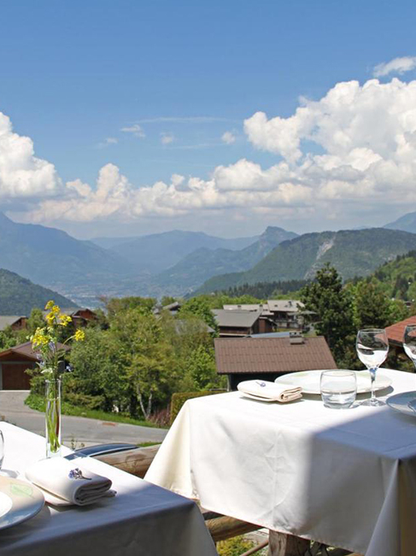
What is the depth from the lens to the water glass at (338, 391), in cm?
161.3
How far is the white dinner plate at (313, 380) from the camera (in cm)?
187.9
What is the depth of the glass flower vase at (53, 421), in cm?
122.5
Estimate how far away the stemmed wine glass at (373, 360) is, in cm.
176.0
